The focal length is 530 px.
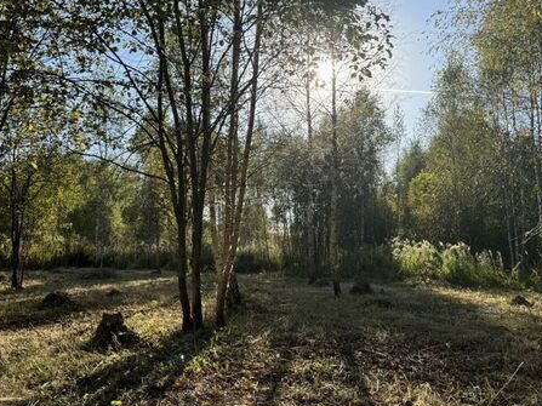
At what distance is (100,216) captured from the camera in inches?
787

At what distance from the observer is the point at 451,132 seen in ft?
67.3

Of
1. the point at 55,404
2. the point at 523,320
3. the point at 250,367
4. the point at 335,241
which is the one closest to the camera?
the point at 55,404

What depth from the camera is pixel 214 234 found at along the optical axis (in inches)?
275

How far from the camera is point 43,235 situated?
14.0 meters

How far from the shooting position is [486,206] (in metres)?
18.2

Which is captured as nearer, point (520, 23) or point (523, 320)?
point (523, 320)

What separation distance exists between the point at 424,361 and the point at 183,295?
8.41ft

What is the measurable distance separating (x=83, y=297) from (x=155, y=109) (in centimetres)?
467

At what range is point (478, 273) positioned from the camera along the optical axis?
13.3m

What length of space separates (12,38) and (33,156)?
444cm

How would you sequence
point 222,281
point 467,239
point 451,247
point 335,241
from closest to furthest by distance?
point 222,281
point 335,241
point 451,247
point 467,239

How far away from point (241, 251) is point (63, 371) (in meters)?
16.0

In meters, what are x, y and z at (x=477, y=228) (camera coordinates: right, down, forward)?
(7.49, 0.93, 19.43)

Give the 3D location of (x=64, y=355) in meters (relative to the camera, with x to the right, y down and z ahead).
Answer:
(-1.84, 1.36, 4.65)

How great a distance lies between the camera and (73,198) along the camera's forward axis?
13870 mm

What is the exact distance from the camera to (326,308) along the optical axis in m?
8.13

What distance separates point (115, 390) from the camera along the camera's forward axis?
378 cm

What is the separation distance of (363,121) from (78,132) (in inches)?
496

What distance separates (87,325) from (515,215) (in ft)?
49.4

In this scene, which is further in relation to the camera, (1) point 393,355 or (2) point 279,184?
(2) point 279,184

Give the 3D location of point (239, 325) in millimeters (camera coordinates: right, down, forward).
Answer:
(-370, 1431, 6143)

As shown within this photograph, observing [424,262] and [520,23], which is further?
[424,262]
